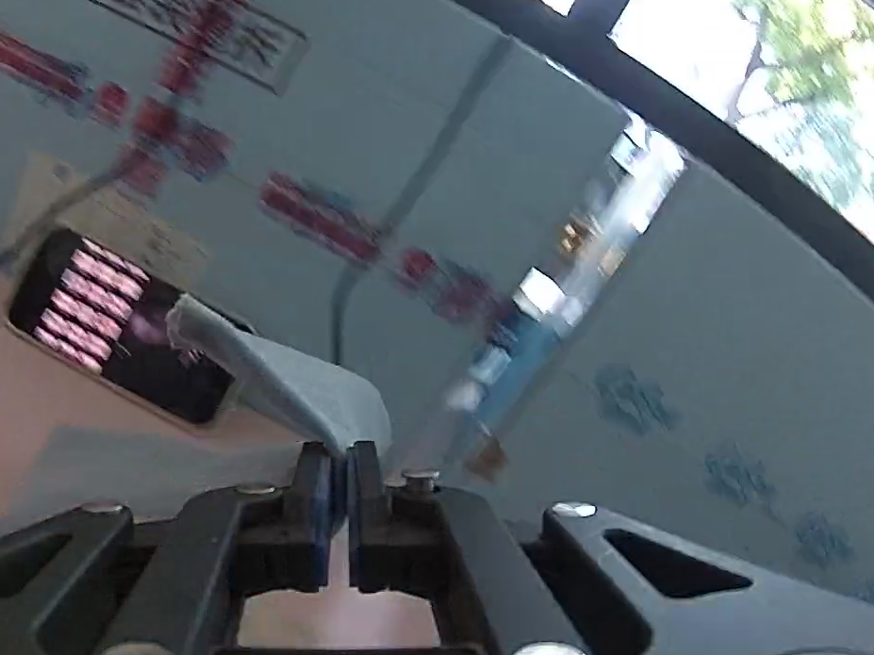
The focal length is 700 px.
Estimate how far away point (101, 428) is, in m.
0.362
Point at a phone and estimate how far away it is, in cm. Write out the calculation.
Location: (86, 305)
Endpoints: (101, 380), (158, 278)
Apparent span = sqrt((158 - 101)^2 + (380 - 278)^2) = 117 px
Physical span ≈ 6.9 cm
Distance = focal length * physical span / apparent span = 700 * 6.9 / 117 = 41.3 cm
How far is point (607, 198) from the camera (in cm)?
36.7
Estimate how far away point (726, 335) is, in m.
0.350
